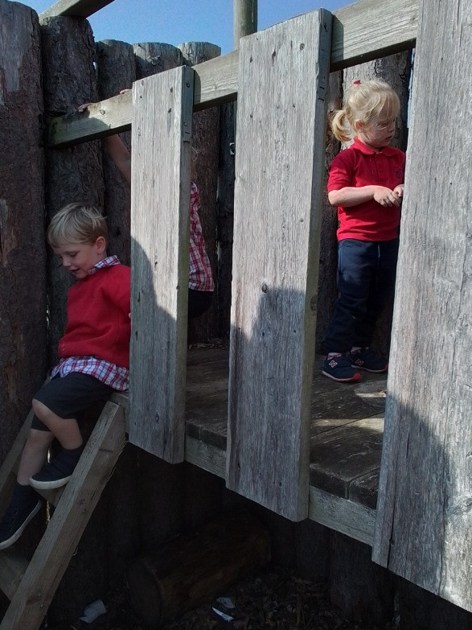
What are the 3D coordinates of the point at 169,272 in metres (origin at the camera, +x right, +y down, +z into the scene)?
(-0.24, -0.15, 2.16)

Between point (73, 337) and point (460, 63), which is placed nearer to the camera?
point (460, 63)

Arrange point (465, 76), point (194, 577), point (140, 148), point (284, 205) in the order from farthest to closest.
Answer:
point (194, 577) → point (140, 148) → point (284, 205) → point (465, 76)

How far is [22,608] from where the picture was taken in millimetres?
2333

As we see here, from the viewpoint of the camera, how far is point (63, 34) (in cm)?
287

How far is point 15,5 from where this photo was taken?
8.89ft

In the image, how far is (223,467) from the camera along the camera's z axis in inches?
84.1

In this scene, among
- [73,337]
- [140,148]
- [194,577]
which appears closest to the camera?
[140,148]

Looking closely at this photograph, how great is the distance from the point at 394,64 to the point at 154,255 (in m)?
1.75

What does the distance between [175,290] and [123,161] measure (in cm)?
122

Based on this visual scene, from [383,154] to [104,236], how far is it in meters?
1.43

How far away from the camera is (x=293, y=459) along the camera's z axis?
5.66 feet

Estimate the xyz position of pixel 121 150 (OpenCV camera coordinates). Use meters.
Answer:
(-0.58, -0.83, 3.08)

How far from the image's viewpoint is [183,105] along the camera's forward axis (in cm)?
204

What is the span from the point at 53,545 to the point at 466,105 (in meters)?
2.13

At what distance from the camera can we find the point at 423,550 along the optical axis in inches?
55.3

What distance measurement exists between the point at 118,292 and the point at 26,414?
2.85 ft

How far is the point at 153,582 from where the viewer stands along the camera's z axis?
3130 mm

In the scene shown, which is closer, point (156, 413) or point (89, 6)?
point (156, 413)

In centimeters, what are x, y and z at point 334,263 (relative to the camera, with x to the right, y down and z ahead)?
(55, -29, 340)

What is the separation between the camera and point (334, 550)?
3.37 metres

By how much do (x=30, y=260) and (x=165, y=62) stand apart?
1307 mm
